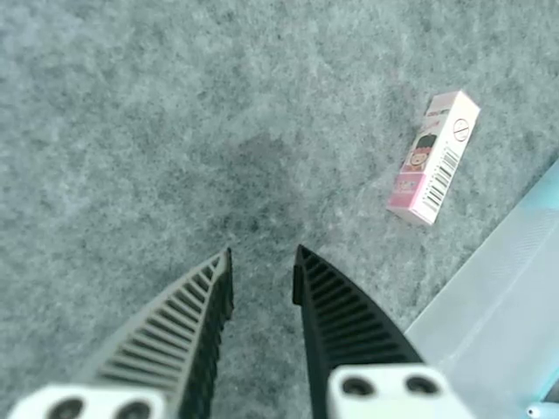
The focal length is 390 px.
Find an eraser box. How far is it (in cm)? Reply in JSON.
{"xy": [434, 157], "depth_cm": 20.0}
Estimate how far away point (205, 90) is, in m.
0.161
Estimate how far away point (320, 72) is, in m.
0.185
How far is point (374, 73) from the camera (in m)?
0.200
